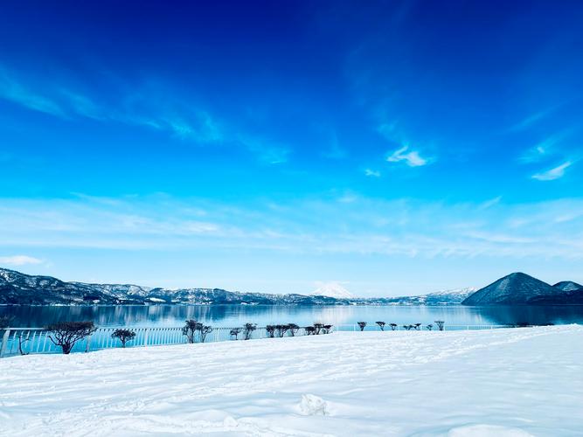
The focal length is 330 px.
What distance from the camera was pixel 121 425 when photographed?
3.22 meters

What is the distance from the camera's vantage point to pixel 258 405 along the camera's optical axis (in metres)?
3.99

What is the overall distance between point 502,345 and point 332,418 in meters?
11.6

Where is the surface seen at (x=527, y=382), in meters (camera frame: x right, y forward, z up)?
(3.70, 5.19, -2.57)

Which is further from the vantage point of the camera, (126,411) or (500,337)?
(500,337)

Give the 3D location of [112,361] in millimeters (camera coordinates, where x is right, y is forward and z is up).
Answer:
(-4865, 8992, -3880)

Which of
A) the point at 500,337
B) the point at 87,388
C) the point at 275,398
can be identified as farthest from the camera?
the point at 500,337

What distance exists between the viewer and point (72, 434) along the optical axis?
3.02m

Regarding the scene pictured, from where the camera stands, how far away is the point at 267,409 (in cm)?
377

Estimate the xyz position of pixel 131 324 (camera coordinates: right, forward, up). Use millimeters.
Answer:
(-32177, 66625, -21364)

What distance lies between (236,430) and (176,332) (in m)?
19.8

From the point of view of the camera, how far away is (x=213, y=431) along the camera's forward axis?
119 inches

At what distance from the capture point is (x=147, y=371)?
280 inches

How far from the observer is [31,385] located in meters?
5.65

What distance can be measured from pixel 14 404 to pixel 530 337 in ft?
62.7

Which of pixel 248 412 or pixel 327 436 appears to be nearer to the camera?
pixel 327 436

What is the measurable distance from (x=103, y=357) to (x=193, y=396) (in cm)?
690

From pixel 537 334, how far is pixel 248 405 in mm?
20454

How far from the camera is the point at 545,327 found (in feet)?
87.6

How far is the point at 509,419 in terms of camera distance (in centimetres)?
331

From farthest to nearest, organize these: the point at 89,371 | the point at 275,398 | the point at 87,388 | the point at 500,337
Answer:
the point at 500,337, the point at 89,371, the point at 87,388, the point at 275,398

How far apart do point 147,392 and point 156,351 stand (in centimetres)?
744

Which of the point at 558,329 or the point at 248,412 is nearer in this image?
the point at 248,412
